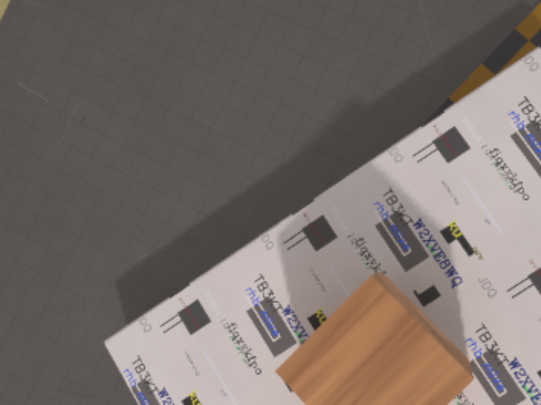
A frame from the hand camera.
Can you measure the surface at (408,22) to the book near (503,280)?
The actual distance between the surface at (408,22) and the book near (503,280) is close to 12.9 centimeters.

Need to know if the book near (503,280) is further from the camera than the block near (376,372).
yep

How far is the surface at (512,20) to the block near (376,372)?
A straight line from the surface at (512,20) to the block near (376,372) would be 17.8 centimeters long.

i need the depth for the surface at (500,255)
The camera sees the surface at (500,255) at a depth of 29.6 centimeters.

